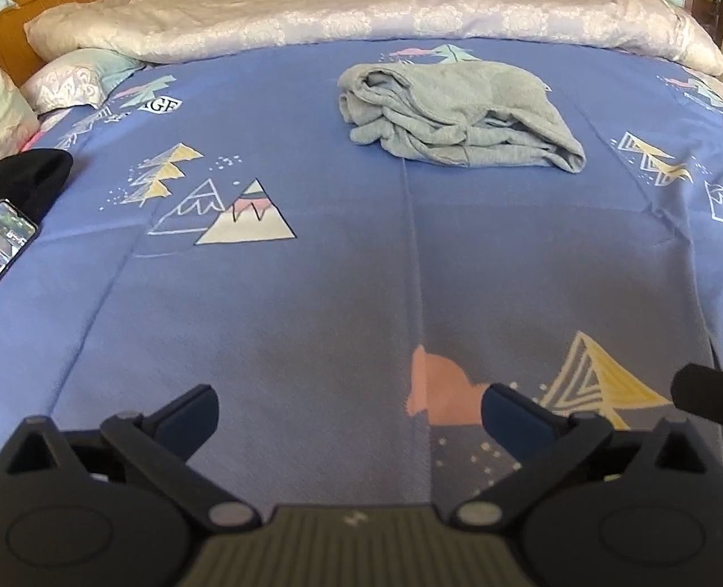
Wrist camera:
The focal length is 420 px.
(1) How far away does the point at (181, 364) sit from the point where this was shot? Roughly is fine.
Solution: approximately 10 in
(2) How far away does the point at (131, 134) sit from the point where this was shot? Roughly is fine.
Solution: approximately 22 in
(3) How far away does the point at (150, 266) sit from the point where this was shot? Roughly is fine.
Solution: approximately 13 in
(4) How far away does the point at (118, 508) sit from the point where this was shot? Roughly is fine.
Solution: approximately 2 in
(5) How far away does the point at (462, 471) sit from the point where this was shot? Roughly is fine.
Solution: approximately 8 in
